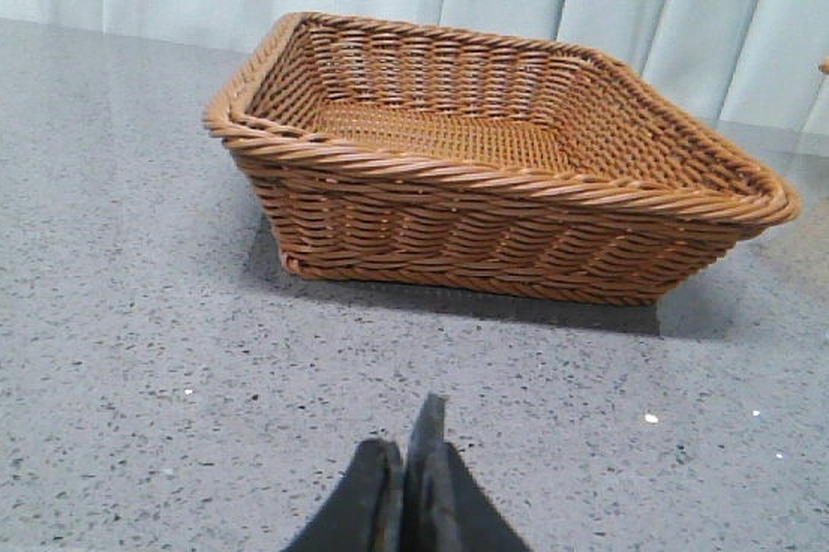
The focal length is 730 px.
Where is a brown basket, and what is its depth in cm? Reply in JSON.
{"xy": [487, 167], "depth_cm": 27.0}
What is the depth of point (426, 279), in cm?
32.1
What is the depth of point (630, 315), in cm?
33.3
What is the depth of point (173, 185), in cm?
39.2
